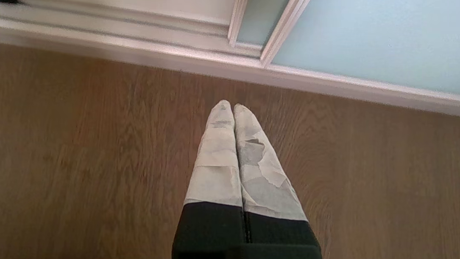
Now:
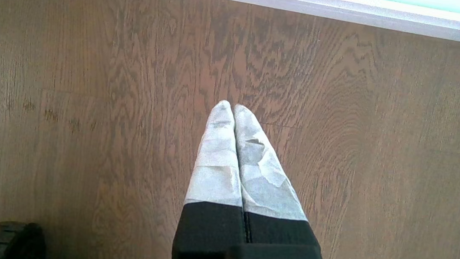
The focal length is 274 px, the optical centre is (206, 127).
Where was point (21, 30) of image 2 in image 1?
[51, 98]
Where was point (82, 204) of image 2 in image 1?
[83, 250]
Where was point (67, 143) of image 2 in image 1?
[77, 191]
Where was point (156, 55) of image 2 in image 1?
[158, 117]
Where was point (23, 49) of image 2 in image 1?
[50, 113]
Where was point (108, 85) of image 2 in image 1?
[117, 140]
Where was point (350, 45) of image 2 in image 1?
[311, 108]
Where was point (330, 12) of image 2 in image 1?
[291, 84]
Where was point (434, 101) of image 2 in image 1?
[385, 151]
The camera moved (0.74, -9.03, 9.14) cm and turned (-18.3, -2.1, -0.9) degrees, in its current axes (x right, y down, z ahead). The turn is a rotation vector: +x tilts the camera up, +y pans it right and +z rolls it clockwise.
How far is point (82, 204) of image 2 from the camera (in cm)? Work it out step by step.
In image 1: (83, 250)
Lens distortion: small
Without the rotation = (83, 250) rotated by (18.3, 2.1, 0.9) degrees = (103, 153)
Shift in y = 153 - 204 = -51 px
Pixels from centre = 153 - 127 = 26 px
Depth = (focal length * move down - pixels from centre * move ahead) / shift = (274 * (-9.03) - 26 * 9.14) / (-51) = (-2474.22 - 237.64) / (-51) = -2711.86 / (-51) = 53.2 cm
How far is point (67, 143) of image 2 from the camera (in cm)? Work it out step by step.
In image 1: (77, 191)
Lens distortion: small
Without the rotation = (77, 191) rotated by (18.3, 2.1, 0.9) degrees = (91, 100)
Shift in y = 100 - 143 = -43 px
Pixels from centre = 100 - 127 = -27 px
Depth = (focal length * move down - pixels from centre * move ahead) / shift = (274 * (-9.03) - (-27) * 9.14) / (-43) = (-2474.22 - (-246.78)) / (-43) = -2227.44 / (-43) = 51.8 cm
